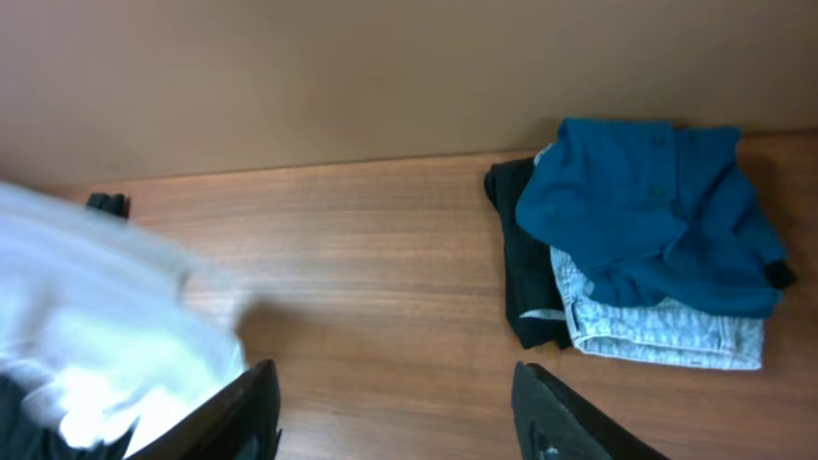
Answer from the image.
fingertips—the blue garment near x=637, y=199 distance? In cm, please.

43.7 cm

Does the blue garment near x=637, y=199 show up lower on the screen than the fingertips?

no

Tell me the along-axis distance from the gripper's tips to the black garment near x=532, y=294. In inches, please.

13.9 in

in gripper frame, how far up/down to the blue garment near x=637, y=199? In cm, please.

down by 8.5 cm

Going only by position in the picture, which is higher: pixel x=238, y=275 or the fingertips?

pixel x=238, y=275

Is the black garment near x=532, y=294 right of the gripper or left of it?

right

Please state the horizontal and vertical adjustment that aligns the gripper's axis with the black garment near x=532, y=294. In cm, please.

right by 15.1 cm, then down by 20.9 cm

